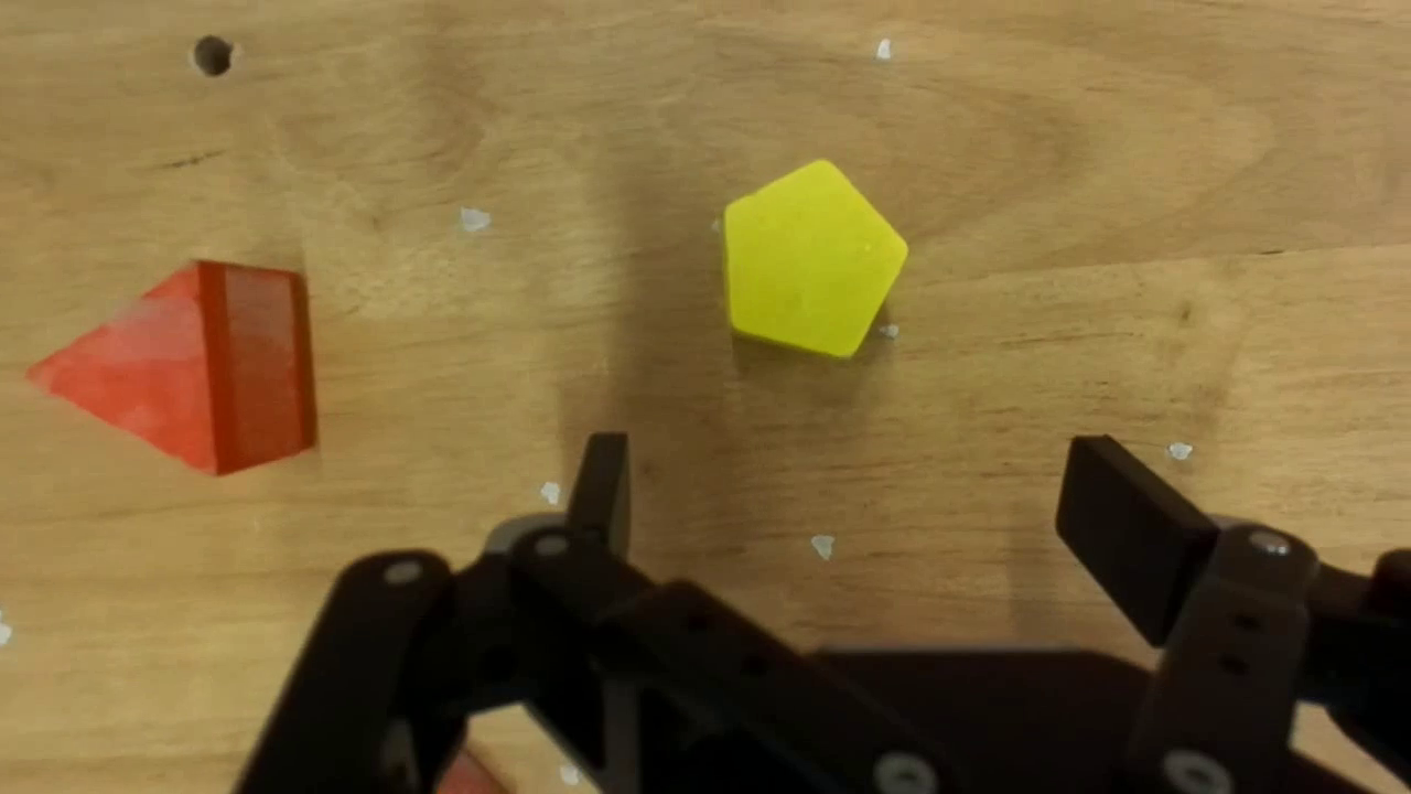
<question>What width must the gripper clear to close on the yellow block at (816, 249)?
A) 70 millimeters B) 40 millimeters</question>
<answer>B</answer>
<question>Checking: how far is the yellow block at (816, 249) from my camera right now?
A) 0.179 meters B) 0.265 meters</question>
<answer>A</answer>
